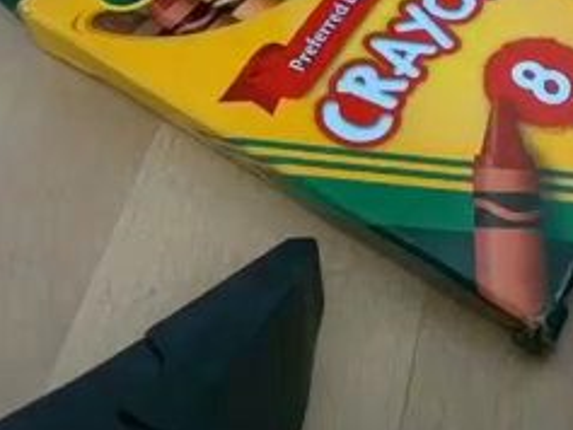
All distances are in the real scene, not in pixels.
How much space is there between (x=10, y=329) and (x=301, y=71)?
5.3 cm

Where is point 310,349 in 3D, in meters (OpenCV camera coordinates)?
(0.003, 0.017, 0.102)

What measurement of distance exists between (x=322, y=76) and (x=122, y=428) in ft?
0.212

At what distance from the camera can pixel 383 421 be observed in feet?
0.330

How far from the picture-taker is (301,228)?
11.4 cm

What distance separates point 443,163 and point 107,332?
50 millimetres

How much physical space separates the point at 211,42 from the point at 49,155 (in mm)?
30

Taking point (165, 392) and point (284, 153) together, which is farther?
point (284, 153)

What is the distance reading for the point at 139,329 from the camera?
0.110m

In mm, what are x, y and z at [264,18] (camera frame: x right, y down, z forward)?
(-3, -30, 118)

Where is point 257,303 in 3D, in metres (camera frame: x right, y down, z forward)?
(-0.003, 0.009, 0.086)

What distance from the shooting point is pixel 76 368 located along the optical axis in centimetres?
10.8

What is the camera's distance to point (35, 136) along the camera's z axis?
0.125m

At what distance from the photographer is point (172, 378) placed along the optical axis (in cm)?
7.0

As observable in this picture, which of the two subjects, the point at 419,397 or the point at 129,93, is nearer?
the point at 419,397

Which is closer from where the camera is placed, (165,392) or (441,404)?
(165,392)

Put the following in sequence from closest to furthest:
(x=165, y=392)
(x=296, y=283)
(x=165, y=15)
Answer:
(x=165, y=392), (x=296, y=283), (x=165, y=15)

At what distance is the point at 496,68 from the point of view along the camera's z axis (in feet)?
0.361

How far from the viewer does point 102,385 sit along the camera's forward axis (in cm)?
6.9

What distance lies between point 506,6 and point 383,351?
0.182 ft

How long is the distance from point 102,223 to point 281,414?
0.044 metres

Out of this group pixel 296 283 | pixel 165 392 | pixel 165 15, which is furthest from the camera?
pixel 165 15

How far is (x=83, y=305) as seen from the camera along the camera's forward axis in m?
0.112
